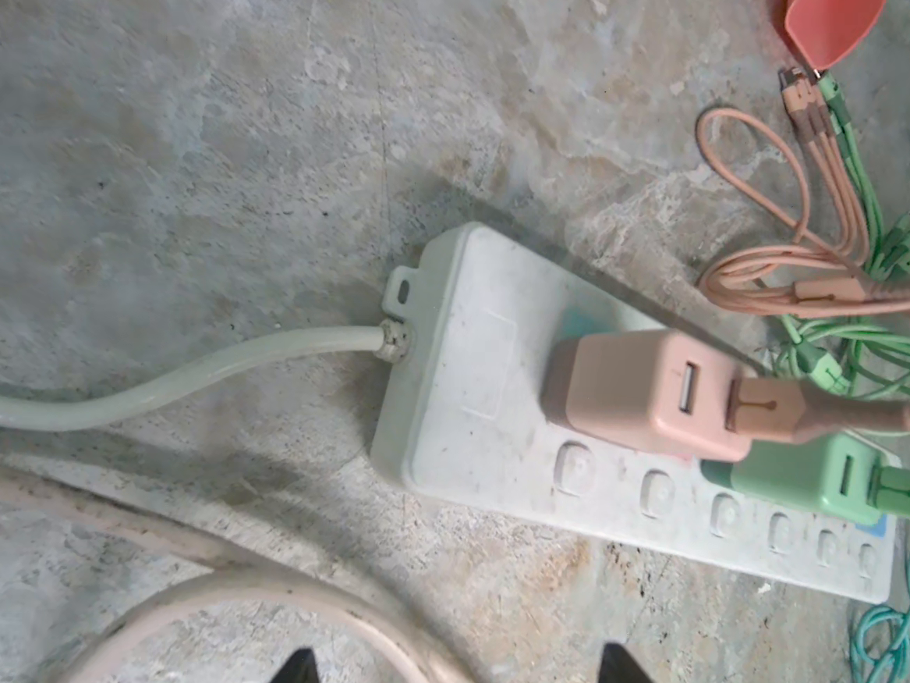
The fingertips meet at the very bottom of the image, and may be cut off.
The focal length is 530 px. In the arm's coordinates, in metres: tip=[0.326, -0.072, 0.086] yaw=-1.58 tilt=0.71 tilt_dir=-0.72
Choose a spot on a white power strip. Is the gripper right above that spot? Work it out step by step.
White power strip: at (468, 445)
Where the gripper would land: (371, 597)
Error right in the image ≈ 0.031 m
Error up in the image ≈ 0.033 m
Image right, in the arm's axes = (cos(yaw), sin(yaw)) = (cos(-1.58), sin(-1.58)) = (-0.009, -1.000)
Image up, in the arm's axes = (-sin(yaw), cos(yaw)) = (1.000, -0.009)
Move = error right × image right + error up × image up = 0.031 × (-0.009, -1.000) + 0.033 × (1.000, -0.009) = (0.033, -0.031) m
New position = tip + move = (0.326, -0.072) + (0.033, -0.031) = (0.359, -0.103) m
Distance to move = √(0.033² + (-0.031)²) = 0.045 m
Lined up (within 0.02 m)? 0.045 ≥ 0.02, so no
